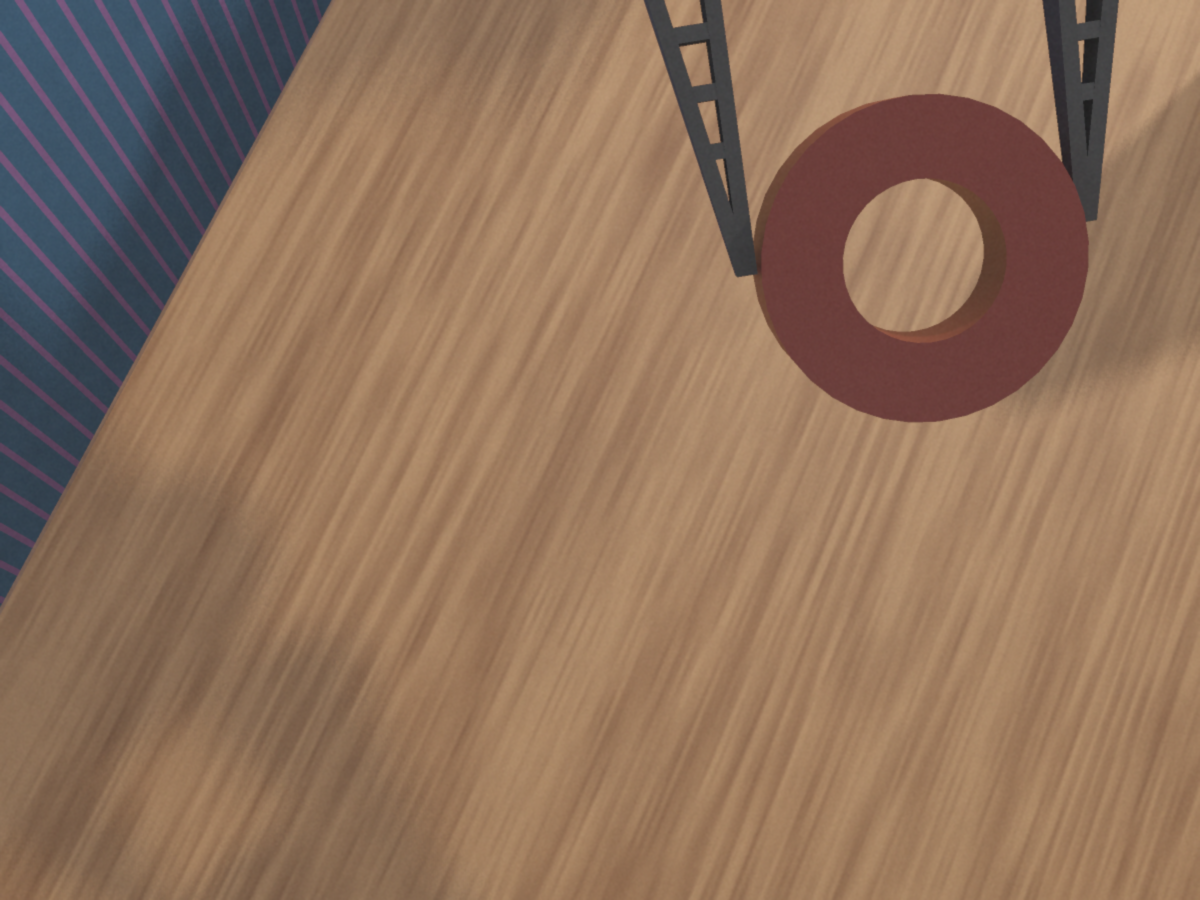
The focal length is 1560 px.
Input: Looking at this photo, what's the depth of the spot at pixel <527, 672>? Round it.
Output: about 0.47m
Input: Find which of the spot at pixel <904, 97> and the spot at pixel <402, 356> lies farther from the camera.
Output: the spot at pixel <402, 356>
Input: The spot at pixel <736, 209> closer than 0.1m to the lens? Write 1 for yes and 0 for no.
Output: 0
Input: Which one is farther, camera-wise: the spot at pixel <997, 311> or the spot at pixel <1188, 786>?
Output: the spot at pixel <1188, 786>
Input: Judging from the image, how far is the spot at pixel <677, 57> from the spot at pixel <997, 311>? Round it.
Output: about 0.08m
